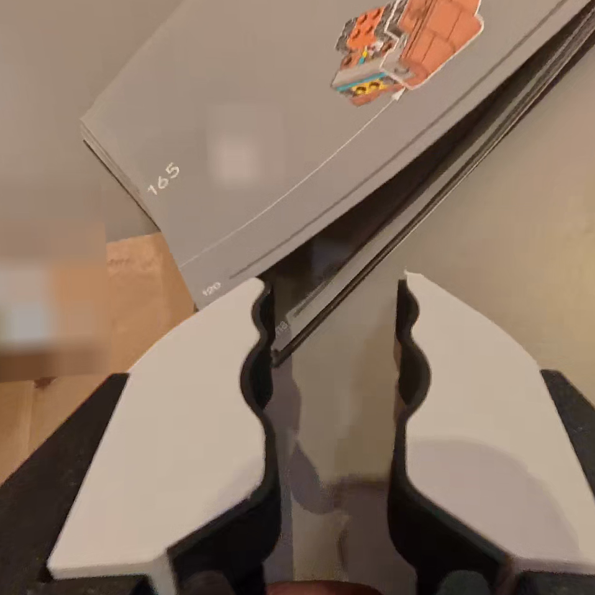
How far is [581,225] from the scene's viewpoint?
0.13 m

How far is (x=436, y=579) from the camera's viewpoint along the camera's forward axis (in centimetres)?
7.0

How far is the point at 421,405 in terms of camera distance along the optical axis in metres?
0.09

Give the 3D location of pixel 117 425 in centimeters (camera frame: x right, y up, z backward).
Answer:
(-2.9, -2.1, -8.4)

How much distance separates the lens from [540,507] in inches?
2.55

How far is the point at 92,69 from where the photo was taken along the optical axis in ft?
0.70

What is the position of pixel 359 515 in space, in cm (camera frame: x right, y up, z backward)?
(1.8, -6.2, -13.7)

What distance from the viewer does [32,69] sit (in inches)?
8.93

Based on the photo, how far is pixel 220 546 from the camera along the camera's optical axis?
68 mm

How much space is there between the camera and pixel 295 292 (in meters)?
0.16

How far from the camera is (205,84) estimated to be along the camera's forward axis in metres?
0.18
